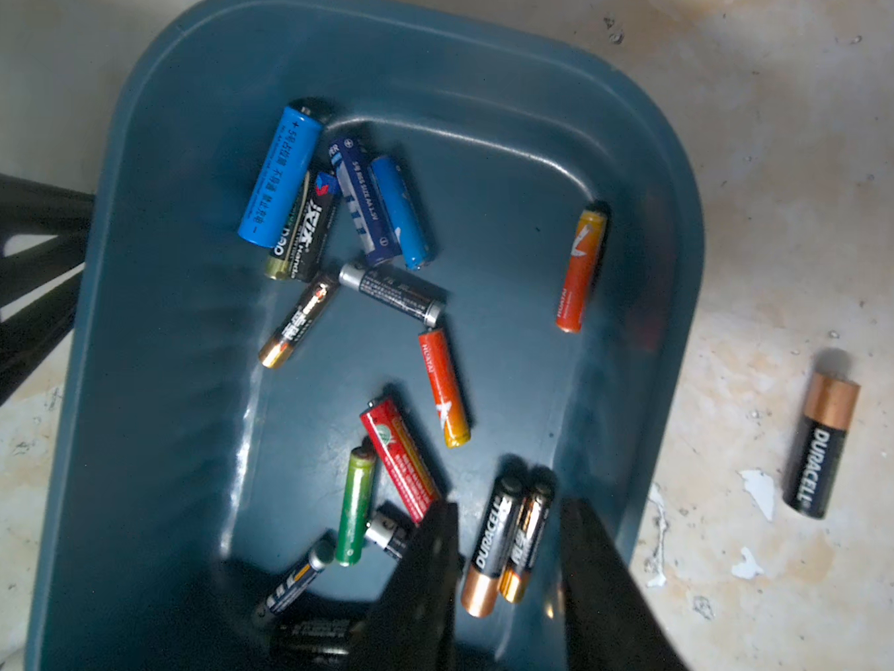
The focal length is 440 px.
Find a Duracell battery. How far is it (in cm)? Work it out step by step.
Position in the image: (830, 394)
Edges: (800, 512), (837, 377)
Size in pixels = √((837 - 800)² + (512 - 377)²) = 140 px
True size ≈ 4.7 cm
Distance from the camera = focal length × true size / size in pixels = 440 × 4.7 / 140 = 14.8 cm
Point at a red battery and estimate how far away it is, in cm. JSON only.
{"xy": [381, 419], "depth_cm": 17.2}
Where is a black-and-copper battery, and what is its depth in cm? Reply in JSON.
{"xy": [478, 599], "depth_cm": 17.4}
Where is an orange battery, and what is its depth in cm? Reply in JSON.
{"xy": [434, 345], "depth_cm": 17.2}
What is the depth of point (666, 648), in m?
0.06
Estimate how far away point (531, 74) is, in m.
0.12
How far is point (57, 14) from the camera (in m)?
0.19
